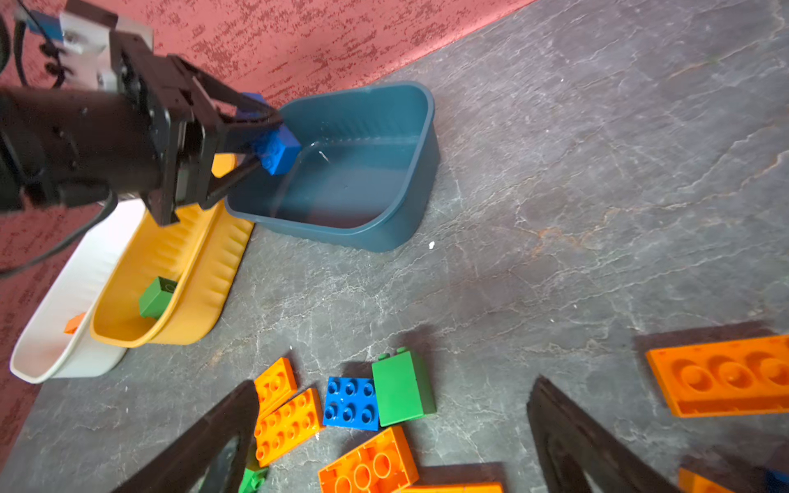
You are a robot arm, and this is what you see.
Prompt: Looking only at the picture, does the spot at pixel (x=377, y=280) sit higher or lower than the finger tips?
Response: higher

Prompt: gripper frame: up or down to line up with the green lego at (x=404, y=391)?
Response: down

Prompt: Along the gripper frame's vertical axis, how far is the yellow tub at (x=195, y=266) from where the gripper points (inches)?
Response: down: 2.9 inches

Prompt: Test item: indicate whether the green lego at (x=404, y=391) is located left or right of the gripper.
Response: right

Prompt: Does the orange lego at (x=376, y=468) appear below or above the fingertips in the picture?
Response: below

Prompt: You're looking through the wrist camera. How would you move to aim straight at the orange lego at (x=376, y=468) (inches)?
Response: left: 0.3 inches, down: 5.1 inches

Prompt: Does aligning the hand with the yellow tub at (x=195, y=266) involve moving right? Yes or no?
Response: no

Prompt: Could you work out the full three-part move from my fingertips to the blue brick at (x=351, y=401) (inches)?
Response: left: 1.1 inches, down: 4.6 inches, forward: 3.1 inches

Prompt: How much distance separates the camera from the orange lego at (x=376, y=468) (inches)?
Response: 7.5 inches

